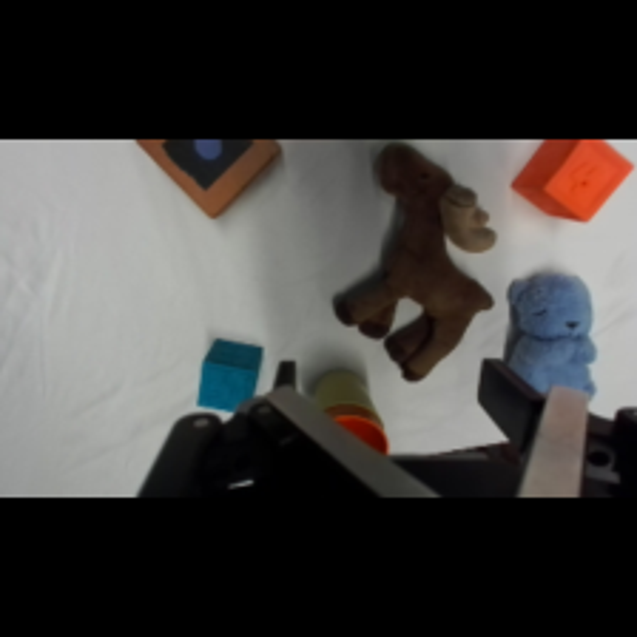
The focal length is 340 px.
Let me check the distance from the orange cube at (573, 177) to the wooden block at (211, 163). Answer in mm.
307
How far is the wooden block at (211, 163) from where the picture was taken? Answer in mm.
292
For this image, determine the depth of the blue cube at (231, 373). Answer in mm.
355
Camera-to-orange cup at (348, 405) range? Answer in mm.
333
